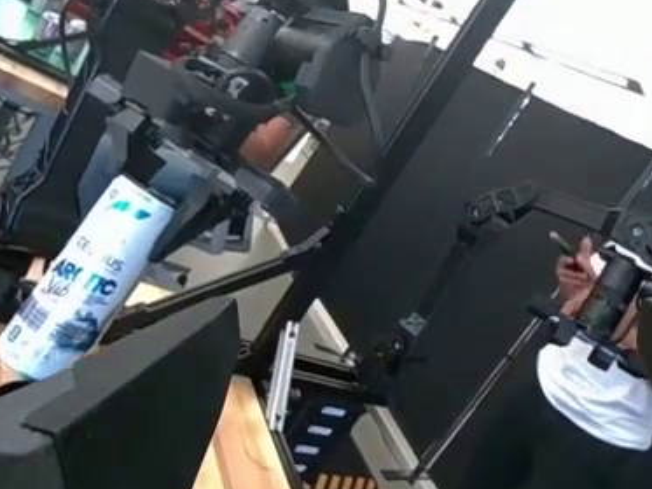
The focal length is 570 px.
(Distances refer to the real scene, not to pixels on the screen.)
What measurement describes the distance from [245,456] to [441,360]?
1.991 metres

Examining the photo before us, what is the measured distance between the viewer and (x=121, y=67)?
0.623m

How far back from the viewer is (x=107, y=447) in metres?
0.070

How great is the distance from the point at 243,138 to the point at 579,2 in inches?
150.58

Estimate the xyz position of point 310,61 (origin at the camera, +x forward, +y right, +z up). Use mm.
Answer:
(383, -10, 124)

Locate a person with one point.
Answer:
(602, 397)

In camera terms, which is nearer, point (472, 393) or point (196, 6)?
point (196, 6)

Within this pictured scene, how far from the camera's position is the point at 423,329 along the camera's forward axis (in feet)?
3.195

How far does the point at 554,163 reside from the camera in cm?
249.1

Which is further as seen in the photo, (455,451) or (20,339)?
(455,451)

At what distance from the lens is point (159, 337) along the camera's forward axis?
8.8 centimetres

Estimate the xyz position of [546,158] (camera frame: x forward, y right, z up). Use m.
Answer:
(2.529, 1.029, 0.404)

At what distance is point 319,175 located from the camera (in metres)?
3.574

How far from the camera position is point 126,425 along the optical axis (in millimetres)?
74

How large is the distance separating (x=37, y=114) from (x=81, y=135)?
3.452 feet

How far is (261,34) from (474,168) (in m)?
2.517

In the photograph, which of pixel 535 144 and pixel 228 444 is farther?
pixel 535 144

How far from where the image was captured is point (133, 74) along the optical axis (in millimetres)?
406
